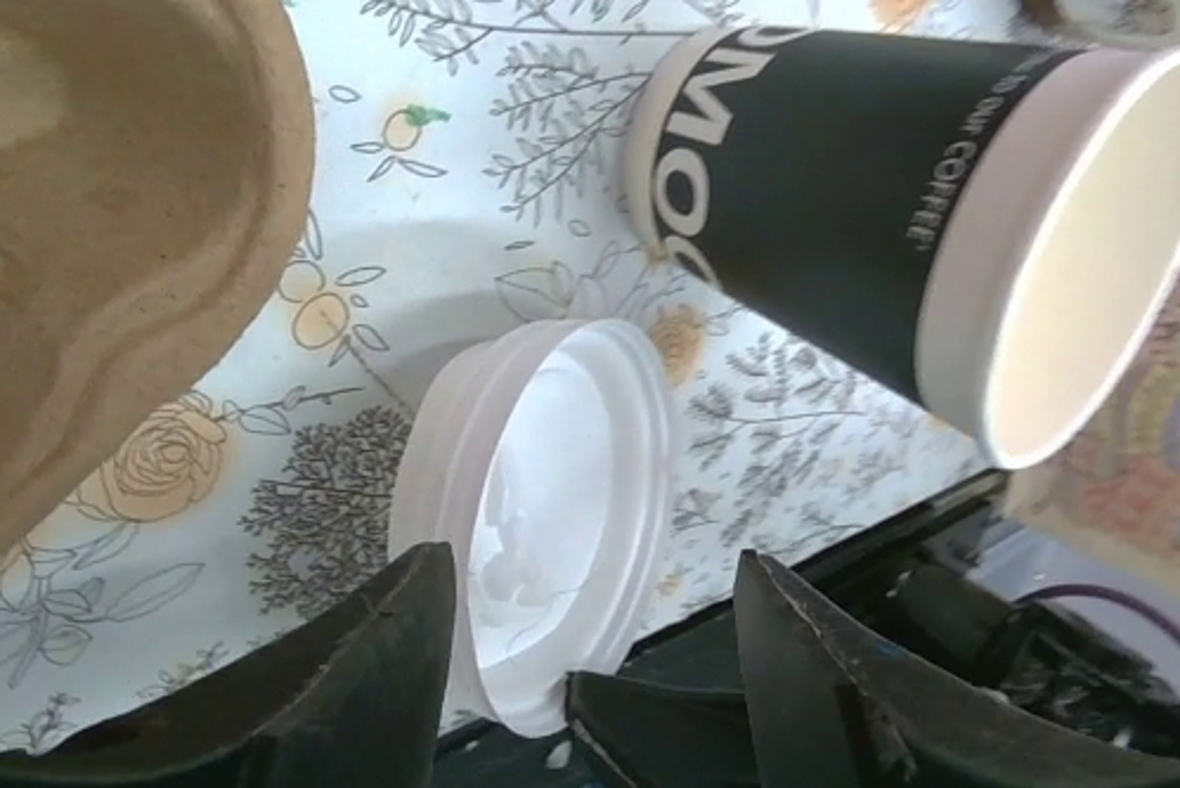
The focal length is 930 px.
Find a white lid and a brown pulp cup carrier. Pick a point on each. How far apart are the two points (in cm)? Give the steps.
White lid: pixel (540, 448), depth ≈ 20.8 cm
Brown pulp cup carrier: pixel (109, 57), depth ≈ 12.9 cm
Gap across the image ≈ 7.8 cm
Depth gap = 20.8 - 12.9 = 7.9 cm
Total distance = √(gap across the image² + depth gap²) = √(7.8² + 7.9²) = 11.1 cm
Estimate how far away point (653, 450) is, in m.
0.228
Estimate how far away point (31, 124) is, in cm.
13.9
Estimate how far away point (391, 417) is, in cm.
21.6
